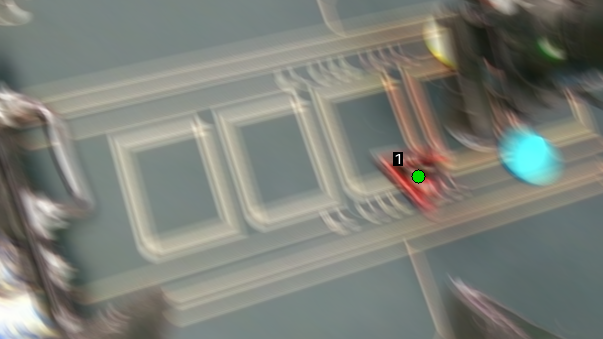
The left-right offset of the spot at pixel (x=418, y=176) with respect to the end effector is 0.09 meters to the right.
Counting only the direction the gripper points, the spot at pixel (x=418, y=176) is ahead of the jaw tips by 0.24 meters.
